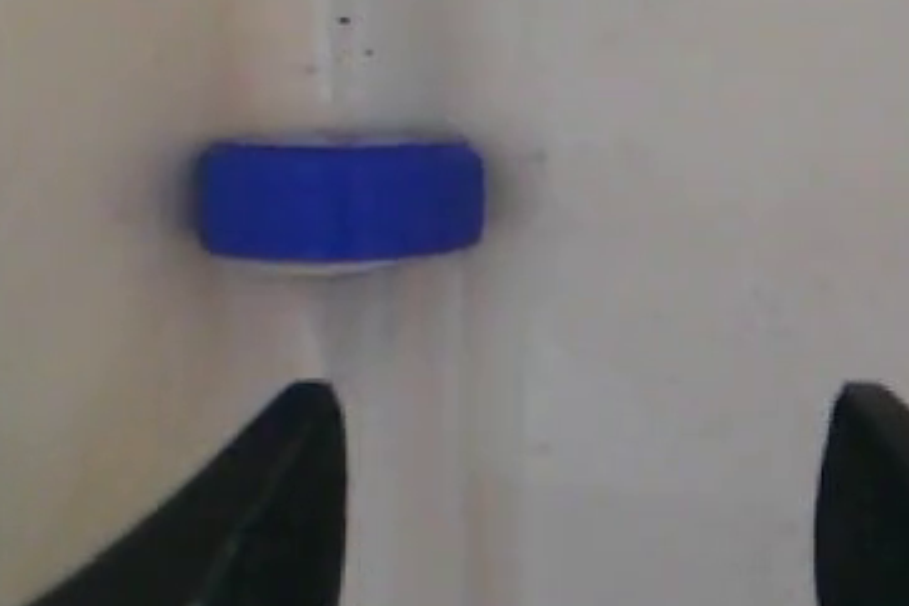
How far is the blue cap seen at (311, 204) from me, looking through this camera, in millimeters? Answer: Around 139 millimeters.
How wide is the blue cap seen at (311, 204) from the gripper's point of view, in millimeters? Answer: The blue cap seen at (311, 204): about 14 millimeters.
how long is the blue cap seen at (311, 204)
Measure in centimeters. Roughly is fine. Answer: Maybe 3 centimeters.
